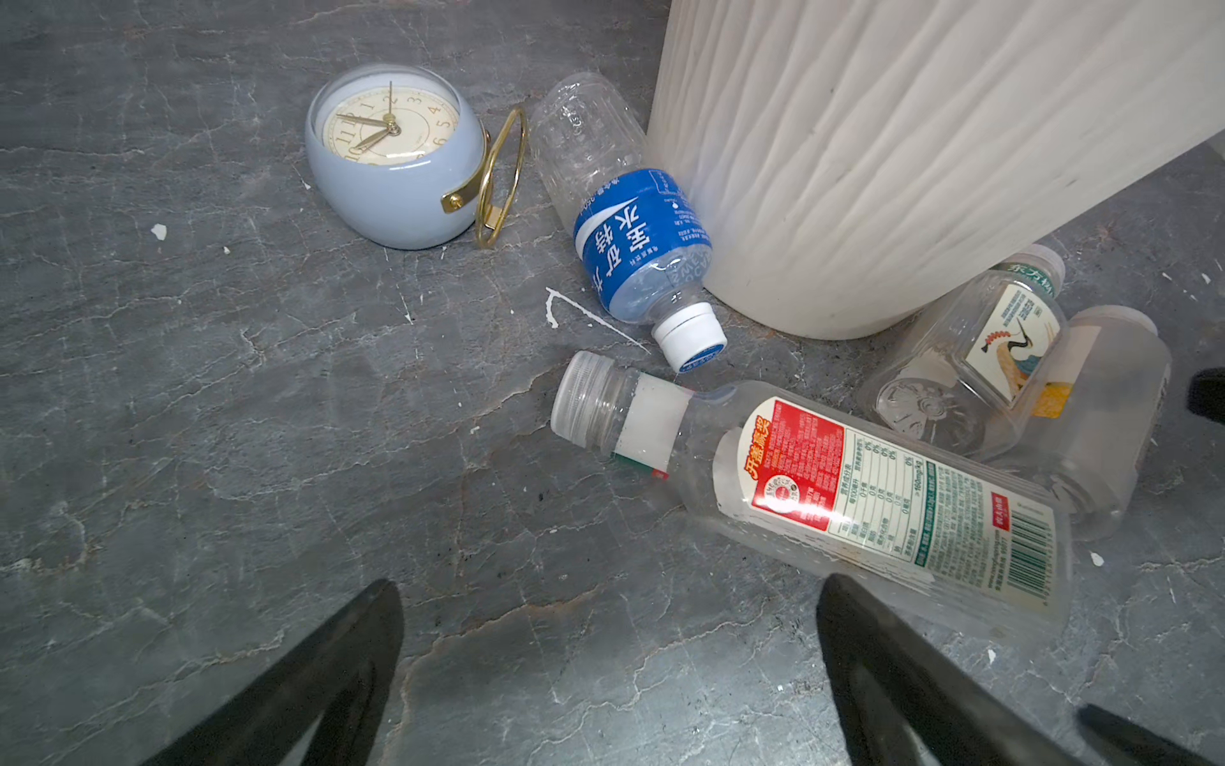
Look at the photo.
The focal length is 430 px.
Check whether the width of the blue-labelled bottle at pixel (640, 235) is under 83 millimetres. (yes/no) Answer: yes
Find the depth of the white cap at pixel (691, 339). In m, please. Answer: 0.201 metres.
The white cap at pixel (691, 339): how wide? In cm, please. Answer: About 2.9 centimetres.
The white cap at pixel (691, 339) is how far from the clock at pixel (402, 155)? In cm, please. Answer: 16.2 centimetres
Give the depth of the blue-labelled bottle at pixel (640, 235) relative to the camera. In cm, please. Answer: I'd say 19.9 centimetres.
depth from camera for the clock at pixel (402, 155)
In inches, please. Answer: Estimated at 8.2 inches.
